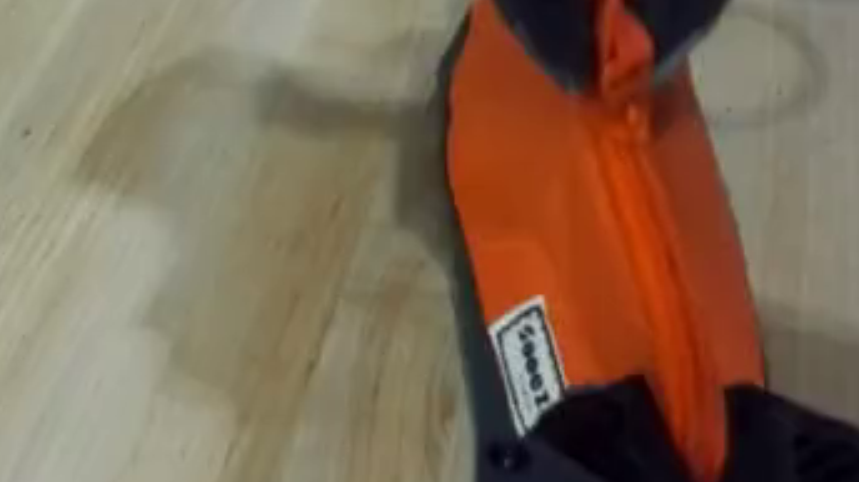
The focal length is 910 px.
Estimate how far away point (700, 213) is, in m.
0.19
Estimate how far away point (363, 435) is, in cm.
27.1
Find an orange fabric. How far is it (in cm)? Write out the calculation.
Pixel: (583, 173)
Edge pixels: (474, 274), (726, 199)
Size in the image = √((726 - 474)² + (274 - 199)²) = 263 px
Real size ≈ 6.0 cm
Depth = focal length × real size / size in the image = 910 × 6.0 / 263 = 20.8 cm
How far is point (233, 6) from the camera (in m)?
0.37
